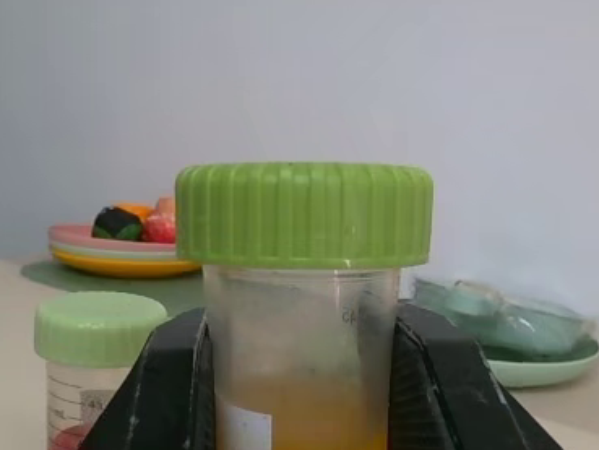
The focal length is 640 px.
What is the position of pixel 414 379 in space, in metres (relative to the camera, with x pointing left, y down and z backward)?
(-0.014, 0.018, -0.077)

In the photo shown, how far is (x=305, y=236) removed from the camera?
2.92 inches

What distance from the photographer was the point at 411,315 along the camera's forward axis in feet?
0.296

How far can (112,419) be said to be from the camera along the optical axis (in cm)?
6.5

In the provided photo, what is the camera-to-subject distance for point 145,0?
82.2 cm

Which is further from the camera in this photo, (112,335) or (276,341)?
(112,335)

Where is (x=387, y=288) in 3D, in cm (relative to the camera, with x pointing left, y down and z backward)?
(-1.1, 0.8, -8.2)

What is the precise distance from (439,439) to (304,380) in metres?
0.018

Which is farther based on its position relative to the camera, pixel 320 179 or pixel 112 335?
pixel 112 335

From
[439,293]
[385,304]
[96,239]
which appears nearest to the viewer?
[385,304]

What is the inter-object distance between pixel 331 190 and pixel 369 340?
0.77 inches

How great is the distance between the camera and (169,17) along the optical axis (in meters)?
0.807

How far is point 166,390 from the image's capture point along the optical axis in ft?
0.228

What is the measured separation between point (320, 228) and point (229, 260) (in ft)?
0.038

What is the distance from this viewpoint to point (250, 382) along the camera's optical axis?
3.11 inches

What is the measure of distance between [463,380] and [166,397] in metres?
0.033

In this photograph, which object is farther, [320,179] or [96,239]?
[96,239]

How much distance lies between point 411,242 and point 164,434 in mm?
38

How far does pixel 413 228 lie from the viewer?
8.1cm

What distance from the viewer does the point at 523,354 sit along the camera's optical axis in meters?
0.495

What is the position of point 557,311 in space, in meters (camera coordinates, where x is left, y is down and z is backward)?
(-0.200, 0.068, -0.519)

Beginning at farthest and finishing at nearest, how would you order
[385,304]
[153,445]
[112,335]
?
1. [112,335]
2. [385,304]
3. [153,445]
